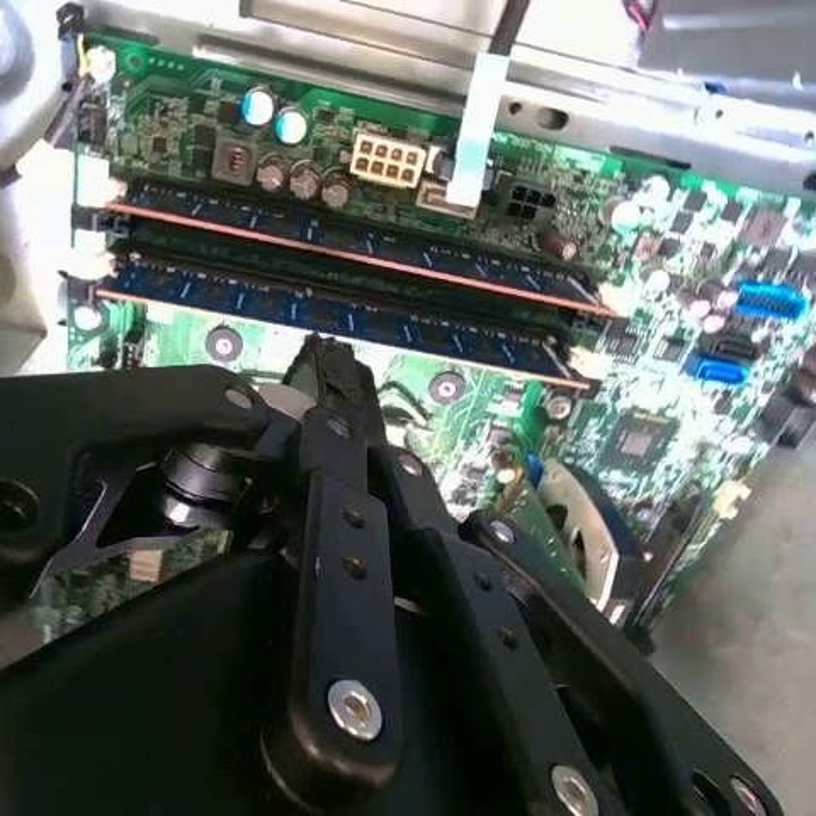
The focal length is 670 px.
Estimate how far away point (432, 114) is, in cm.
18.3
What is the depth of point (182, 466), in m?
0.106
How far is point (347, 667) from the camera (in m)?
0.066
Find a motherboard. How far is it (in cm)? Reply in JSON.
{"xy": [628, 322], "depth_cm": 19.3}
